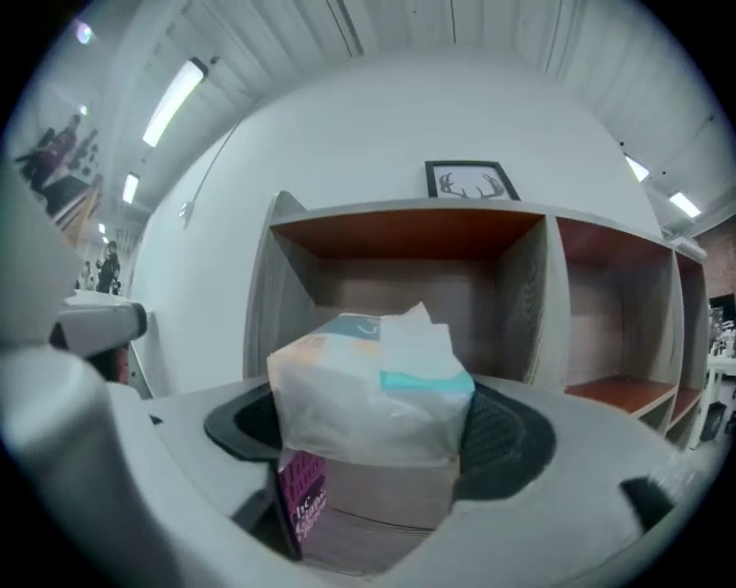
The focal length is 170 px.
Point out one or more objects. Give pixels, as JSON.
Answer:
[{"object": "pack", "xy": [368, 385]}]

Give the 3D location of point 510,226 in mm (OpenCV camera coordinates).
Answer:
(145, -66, 144)

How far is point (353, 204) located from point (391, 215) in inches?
1.61

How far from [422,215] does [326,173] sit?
1.140 ft

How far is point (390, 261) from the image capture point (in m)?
0.28

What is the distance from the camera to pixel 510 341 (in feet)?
0.59

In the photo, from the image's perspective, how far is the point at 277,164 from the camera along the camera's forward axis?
45.4 centimetres

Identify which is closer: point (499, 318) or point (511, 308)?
point (511, 308)

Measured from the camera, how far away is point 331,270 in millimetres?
308

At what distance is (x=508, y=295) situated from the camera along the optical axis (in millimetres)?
191

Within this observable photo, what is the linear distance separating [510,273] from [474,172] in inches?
8.29

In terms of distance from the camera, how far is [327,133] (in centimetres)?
41.8

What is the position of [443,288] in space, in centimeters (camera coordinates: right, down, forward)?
(11.4, -0.2, 25.3)

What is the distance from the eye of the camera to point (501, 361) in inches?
7.64

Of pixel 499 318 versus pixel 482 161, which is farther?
pixel 482 161

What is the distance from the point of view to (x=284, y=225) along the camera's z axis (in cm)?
19.5

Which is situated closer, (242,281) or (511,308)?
(511,308)

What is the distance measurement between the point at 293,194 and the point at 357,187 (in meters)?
0.18
